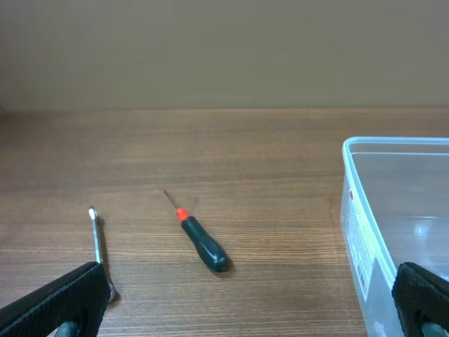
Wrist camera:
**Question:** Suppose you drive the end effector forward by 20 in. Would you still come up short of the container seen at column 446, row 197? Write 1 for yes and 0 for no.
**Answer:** 0

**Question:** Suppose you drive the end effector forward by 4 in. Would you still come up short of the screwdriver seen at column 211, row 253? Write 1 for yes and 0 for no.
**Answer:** 1

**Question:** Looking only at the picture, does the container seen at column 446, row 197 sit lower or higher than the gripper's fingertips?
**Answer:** higher

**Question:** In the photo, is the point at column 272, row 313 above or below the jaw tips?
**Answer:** below

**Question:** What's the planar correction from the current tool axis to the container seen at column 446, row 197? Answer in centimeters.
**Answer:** right: 21.1 cm; down: 9.9 cm

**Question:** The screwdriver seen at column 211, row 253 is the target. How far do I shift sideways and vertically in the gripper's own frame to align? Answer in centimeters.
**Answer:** left: 3.9 cm; down: 12.9 cm

